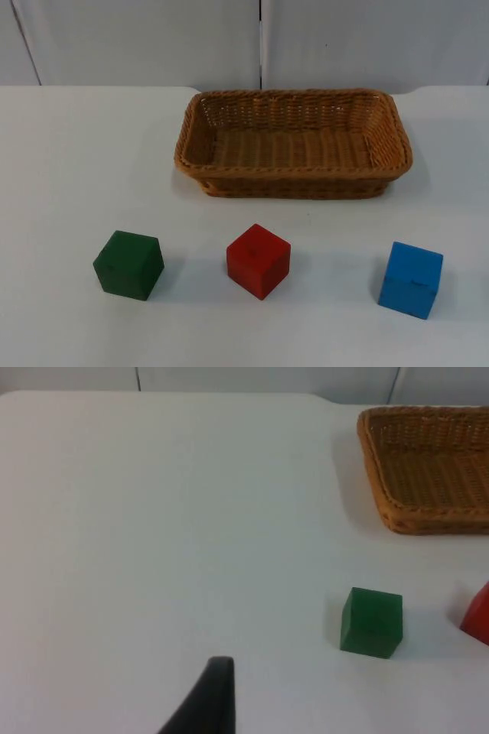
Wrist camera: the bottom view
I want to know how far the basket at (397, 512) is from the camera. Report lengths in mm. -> 515 mm.
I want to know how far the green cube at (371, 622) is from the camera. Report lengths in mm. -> 448 mm.
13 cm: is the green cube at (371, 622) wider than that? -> No.
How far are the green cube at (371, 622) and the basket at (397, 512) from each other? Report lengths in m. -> 0.137 m.
